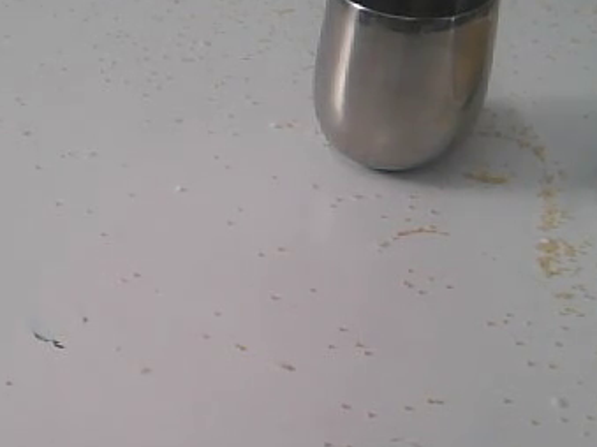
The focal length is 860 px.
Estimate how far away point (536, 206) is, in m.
0.374
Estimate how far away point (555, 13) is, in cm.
49.7
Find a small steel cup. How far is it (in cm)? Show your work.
Pixel: (404, 55)
Edges: (320, 47), (489, 71)
Size in pixels = √((489 − 320)² + (71 − 47)²) = 171 px
Actual size ≈ 7.0 cm
Depth = focal length × actual size / size in pixels = 860 × 7.0 / 171 = 35.2 cm
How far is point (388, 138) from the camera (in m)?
0.370
